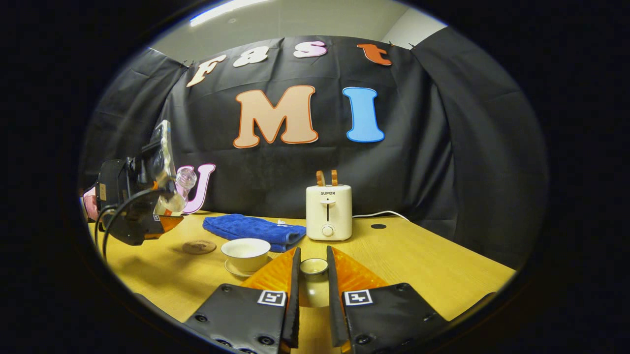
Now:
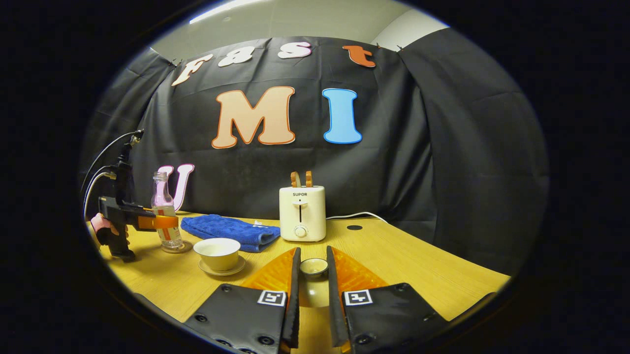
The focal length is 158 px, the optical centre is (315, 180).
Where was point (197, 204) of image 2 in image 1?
[219, 204]
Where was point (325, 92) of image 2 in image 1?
[345, 91]
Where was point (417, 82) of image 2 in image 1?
[434, 80]
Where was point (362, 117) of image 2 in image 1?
[384, 116]
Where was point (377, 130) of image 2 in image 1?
[399, 128]
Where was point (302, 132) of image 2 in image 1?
[325, 130]
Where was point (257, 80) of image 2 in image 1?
[275, 79]
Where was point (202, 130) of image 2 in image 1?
[223, 130]
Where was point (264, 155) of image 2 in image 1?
[287, 154]
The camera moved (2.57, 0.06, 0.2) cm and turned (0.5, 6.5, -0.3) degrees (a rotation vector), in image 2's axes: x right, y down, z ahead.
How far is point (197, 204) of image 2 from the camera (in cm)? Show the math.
Match in image 1: (219, 204)
Lens distortion: too large to triangulate
Depth ≈ 64.3 cm
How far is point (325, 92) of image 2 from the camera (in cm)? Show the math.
Match in image 1: (345, 91)
Lens distortion: too large to triangulate
Depth ≈ 64.0 cm
